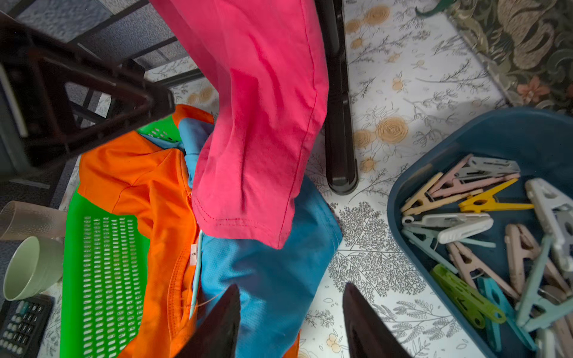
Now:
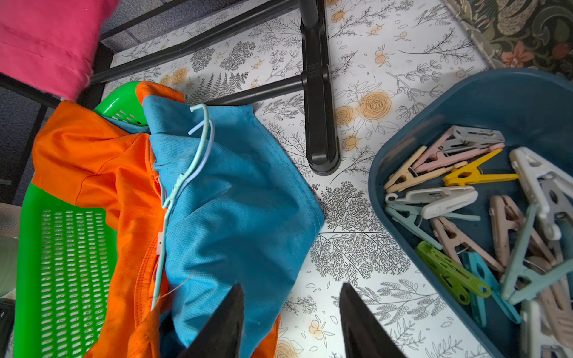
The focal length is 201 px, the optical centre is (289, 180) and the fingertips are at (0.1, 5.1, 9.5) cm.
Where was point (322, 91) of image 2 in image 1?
[342, 116]
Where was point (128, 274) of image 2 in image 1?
[161, 280]
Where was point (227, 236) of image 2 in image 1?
[255, 251]
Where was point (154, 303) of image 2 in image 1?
[192, 311]
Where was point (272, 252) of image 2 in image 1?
[293, 267]
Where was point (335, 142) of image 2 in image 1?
[354, 164]
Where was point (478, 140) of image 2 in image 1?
[494, 170]
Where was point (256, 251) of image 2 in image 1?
[280, 266]
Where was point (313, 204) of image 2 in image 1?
[332, 222]
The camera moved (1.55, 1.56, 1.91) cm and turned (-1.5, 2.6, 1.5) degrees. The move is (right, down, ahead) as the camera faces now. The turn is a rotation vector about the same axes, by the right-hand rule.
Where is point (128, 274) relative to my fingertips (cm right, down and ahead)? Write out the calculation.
Same point in image 1: (161, 280)
Lens distortion: small
Without the rotation = (161, 280) rotated by (1.5, -2.6, -1.5) degrees = (152, 280)
Disparity in x = 152 - 128 = 24 px
Pixels from centre = 152 - 289 = -137 px
Depth = (focal length * move right - pixels from centre * move ahead) / disparity = (201 * 1.55 - (-137) * 1.91) / 24 = (311.55 - (-261.67)) / 24 = 573.22 / 24 = 23.9 cm
Right of the camera ~ -19.3 cm
Down from the camera ~ 10.4 cm
From the fingertips = (right, down, depth) - fingertips = (-19.3, 10.4, 23.9) - (0.1, 5.1, 9.5) = (-19.4, 5.3, 14.4) cm
If I closed now, would that point be between the fingertips? no
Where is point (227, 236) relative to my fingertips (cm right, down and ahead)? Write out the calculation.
Same point in image 1: (255, 251)
Lens distortion: small
Without the rotation = (255, 251) rotated by (1.5, -2.6, -1.5) degrees = (248, 247)
Disparity in x = 248 - 227 = 21 px
Pixels from centre = 248 - 289 = -41 px
Depth = (focal length * move right - pixels from centre * move ahead) / disparity = (201 * 1.55 - (-41) * 1.91) / 21 = (311.55 - (-78.31)) / 21 = 389.86 / 21 = 18.6 cm
Right of the camera ~ -5.7 cm
Down from the camera ~ 4.9 cm
From the fingertips = (right, down, depth) - fingertips = (-5.7, 4.9, 18.6) - (0.1, 5.1, 9.5) = (-5.8, -0.2, 9.1) cm
If I closed now, would that point be between the fingertips? no
